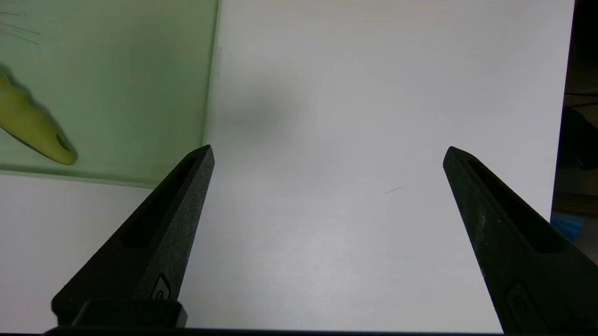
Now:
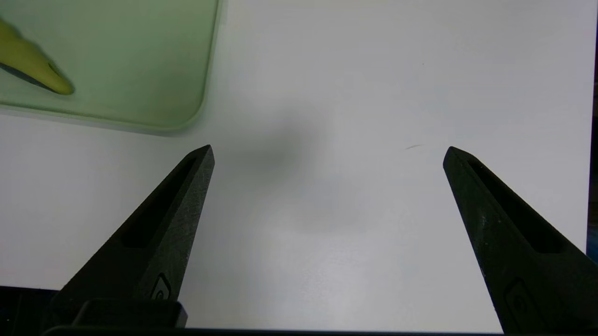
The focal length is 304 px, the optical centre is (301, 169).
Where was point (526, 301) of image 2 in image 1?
on the gripper
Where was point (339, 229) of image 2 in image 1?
[329, 267]
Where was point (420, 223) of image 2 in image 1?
[401, 258]
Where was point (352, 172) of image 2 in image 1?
[341, 215]
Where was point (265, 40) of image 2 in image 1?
[258, 92]
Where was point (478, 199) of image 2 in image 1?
on the gripper
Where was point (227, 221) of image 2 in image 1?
[227, 265]
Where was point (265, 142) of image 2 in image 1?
[260, 191]
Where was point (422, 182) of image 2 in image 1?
[403, 221]
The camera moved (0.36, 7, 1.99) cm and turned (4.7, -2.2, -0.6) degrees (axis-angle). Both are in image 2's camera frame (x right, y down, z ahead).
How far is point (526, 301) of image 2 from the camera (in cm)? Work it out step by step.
In image 1: it moves with the camera, so can't triangulate
Estimated depth: about 6.8 cm
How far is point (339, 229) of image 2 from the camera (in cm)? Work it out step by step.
In image 1: (329, 267)
Lens distortion: small
Without the rotation = (329, 267) rotated by (-4.7, 2.2, 0.6) degrees = (341, 296)
Parallax in y = 296 - 229 = 67 px
Pixels from centre = 296 - 169 = 127 px
Depth = (focal length * move down - pixels from centre * move ahead) / parallax = (304 * 7 - 127 * 1.99) / 67 = (2128 - 252.73) / 67 = 1875.27 / 67 = 28.0 cm
